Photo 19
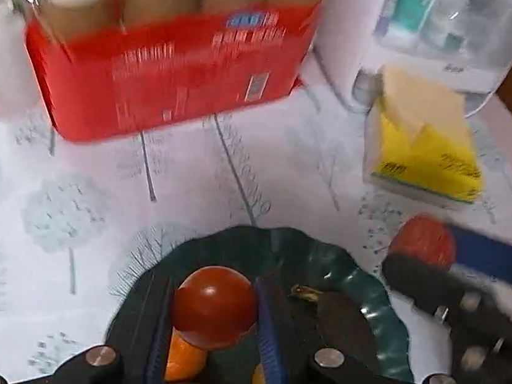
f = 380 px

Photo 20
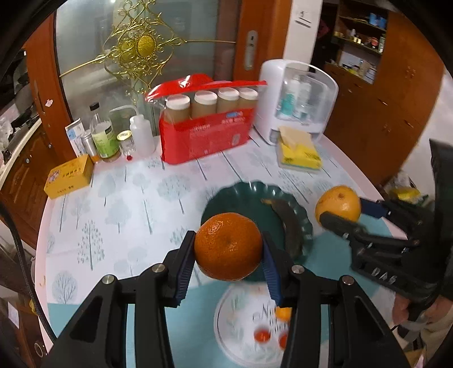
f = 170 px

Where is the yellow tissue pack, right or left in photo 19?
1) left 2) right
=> 2
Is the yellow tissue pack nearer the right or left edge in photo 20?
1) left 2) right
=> 2
